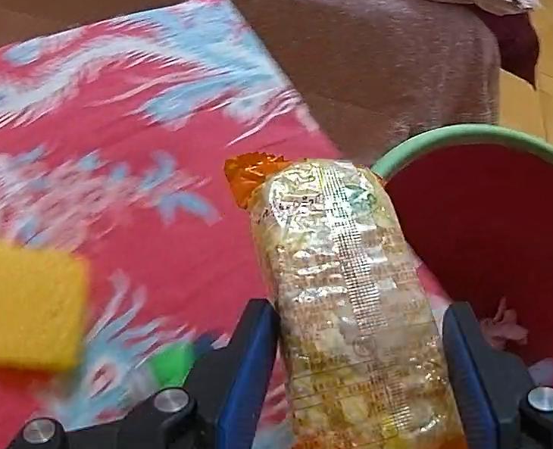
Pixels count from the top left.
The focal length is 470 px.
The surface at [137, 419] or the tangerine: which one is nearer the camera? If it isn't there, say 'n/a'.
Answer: n/a
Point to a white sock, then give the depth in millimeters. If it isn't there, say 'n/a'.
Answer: n/a
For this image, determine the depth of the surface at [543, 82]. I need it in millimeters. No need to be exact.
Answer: 1314 mm
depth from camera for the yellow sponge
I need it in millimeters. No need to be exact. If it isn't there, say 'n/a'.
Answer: 179 mm
